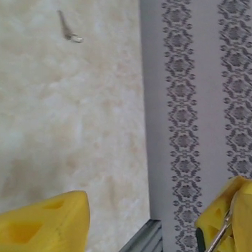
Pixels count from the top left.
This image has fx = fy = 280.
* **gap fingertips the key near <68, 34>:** 13.5 inches
